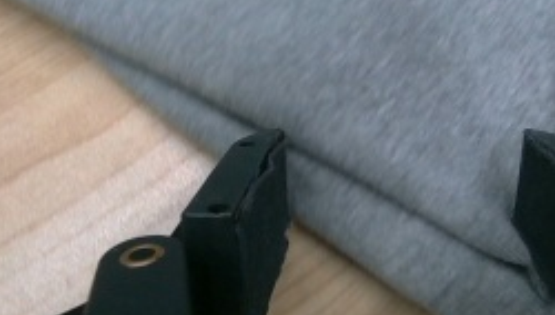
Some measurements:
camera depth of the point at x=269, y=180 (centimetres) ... 8.5
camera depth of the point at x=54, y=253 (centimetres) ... 11.5
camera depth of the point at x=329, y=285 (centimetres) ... 10.7
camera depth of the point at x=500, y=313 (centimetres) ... 8.5
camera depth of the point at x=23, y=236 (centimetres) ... 11.7
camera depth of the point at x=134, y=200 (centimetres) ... 11.8
